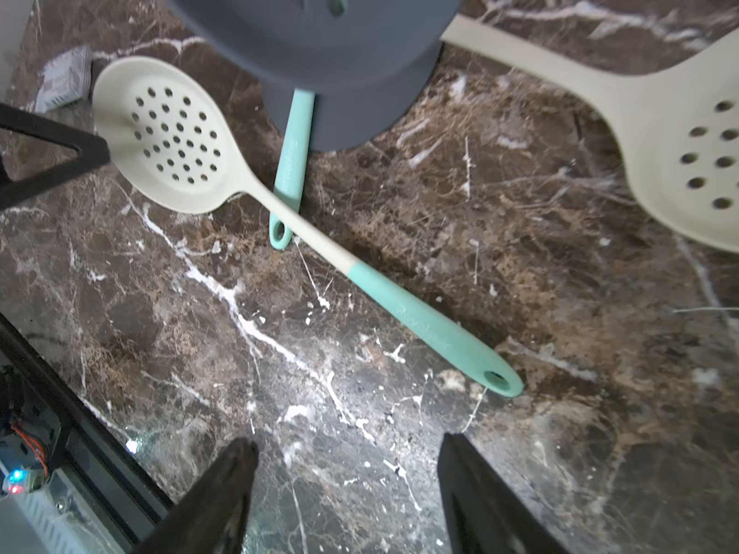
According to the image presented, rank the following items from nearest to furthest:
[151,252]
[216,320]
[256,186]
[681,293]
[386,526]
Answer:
[681,293], [386,526], [256,186], [216,320], [151,252]

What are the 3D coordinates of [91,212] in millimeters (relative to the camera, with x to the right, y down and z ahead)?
(-290, -62, 301)

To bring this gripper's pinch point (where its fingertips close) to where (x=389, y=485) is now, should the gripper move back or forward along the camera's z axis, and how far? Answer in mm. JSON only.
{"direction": "forward", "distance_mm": 93}

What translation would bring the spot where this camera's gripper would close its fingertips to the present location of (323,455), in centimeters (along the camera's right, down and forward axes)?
(-2.5, 5.9, 10.8)

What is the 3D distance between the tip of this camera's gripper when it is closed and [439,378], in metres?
0.100

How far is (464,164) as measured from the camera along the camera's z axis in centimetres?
18.9

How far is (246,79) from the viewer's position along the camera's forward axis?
24.8cm

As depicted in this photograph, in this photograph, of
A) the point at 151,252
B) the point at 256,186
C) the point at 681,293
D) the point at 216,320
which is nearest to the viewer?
the point at 681,293

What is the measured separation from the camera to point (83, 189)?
0.309m

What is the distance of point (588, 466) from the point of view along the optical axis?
0.160 m

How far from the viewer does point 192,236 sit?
0.254 m

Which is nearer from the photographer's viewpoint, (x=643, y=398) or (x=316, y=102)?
(x=643, y=398)

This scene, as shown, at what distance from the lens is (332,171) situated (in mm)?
216

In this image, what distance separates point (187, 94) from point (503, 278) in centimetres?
22.9

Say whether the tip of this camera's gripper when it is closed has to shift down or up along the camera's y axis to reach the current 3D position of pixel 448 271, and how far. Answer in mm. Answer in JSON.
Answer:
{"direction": "up", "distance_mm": 53}

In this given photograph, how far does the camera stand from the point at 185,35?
27.6cm

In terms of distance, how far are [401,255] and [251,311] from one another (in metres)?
0.120

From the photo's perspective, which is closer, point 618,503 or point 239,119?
point 618,503

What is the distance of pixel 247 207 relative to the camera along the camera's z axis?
237mm

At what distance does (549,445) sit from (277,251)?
0.644ft

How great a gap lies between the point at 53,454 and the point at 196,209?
0.269m

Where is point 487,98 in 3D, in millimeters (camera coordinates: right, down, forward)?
(68, -98, 187)

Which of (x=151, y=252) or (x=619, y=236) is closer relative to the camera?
(x=619, y=236)

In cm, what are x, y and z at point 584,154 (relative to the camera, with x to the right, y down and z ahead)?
(11.2, -6.0, 17.0)

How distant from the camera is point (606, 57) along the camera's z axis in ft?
0.559

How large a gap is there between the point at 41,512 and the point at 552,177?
1.691 feet

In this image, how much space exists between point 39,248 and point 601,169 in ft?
1.720
